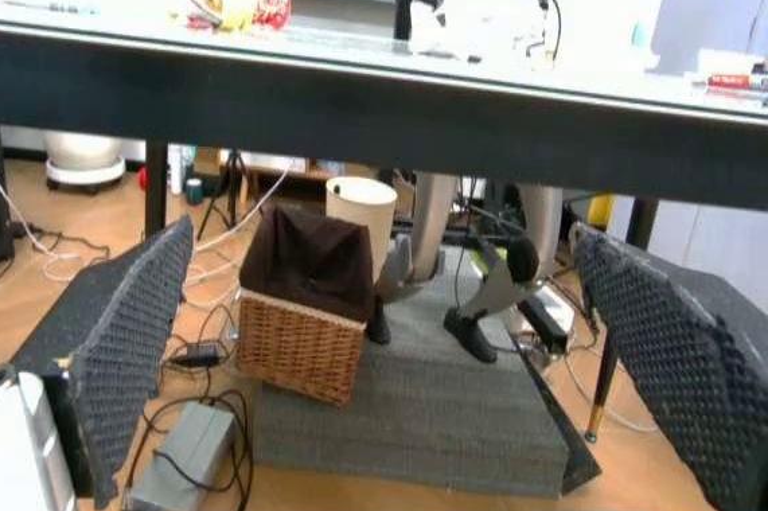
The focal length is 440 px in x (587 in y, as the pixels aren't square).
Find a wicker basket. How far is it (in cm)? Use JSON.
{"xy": [300, 348], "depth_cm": 103.8}
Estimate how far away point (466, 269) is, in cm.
178.5
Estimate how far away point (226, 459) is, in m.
1.048
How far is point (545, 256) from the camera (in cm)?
108.2
